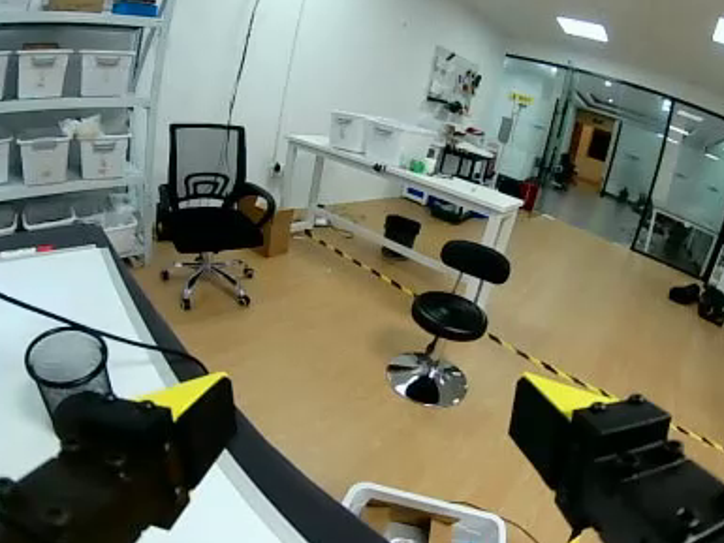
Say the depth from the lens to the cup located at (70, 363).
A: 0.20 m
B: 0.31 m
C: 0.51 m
B
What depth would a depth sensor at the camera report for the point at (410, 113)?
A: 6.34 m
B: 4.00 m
B
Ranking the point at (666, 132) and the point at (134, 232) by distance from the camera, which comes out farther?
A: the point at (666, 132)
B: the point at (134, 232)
A
